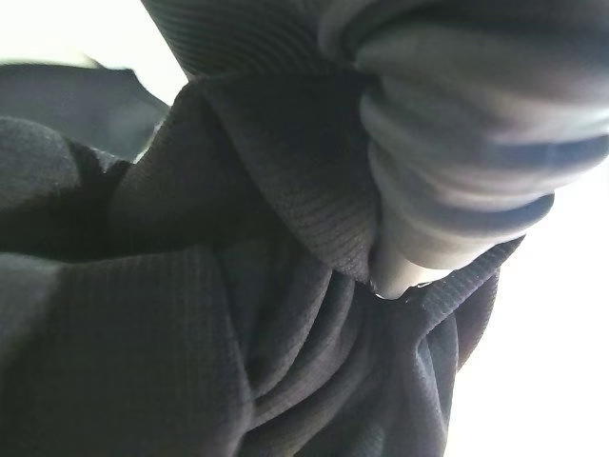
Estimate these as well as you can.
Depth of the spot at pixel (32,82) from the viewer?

10 inches

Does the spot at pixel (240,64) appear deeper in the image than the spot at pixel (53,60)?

No

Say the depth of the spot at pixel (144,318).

2 inches

